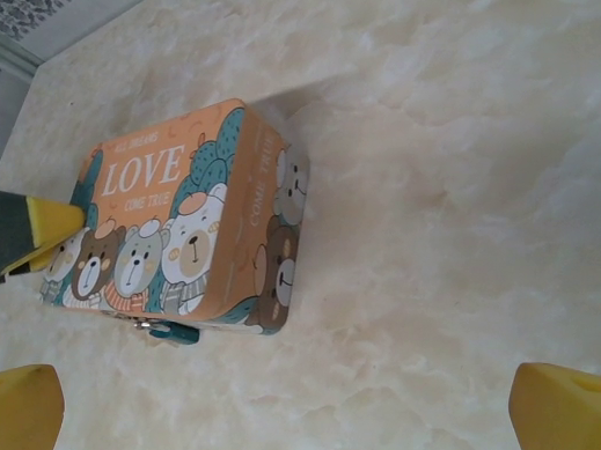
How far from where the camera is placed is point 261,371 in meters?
0.276

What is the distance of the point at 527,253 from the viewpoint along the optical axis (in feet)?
0.700

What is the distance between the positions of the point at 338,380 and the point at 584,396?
17.8 centimetres

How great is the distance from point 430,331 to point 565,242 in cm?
7.3

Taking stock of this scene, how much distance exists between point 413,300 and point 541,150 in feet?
0.318

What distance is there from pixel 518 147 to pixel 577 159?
28mm

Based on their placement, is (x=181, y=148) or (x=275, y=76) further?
(x=275, y=76)

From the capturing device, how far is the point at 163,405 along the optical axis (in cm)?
31.2

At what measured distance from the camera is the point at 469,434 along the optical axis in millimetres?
201

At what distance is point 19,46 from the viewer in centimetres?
78.7

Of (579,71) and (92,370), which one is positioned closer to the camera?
(579,71)

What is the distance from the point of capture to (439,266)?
235 millimetres

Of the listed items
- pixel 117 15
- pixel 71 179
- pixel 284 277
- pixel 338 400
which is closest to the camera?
pixel 338 400

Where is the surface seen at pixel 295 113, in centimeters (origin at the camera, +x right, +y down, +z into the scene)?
(-0.4, -8.3, 34.0)

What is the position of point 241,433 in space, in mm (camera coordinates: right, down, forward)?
(-35, 122, 268)

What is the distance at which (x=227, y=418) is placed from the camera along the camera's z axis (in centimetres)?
27.8

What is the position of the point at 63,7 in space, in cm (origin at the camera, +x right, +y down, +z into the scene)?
(-37.3, -34.2, 68.9)

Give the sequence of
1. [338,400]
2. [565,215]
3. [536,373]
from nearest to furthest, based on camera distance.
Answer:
1. [536,373]
2. [565,215]
3. [338,400]

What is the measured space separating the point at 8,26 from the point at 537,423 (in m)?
0.934

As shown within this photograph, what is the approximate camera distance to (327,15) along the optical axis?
359mm

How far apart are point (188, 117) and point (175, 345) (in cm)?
16.2

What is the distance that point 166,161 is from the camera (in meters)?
0.283

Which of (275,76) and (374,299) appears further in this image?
(275,76)
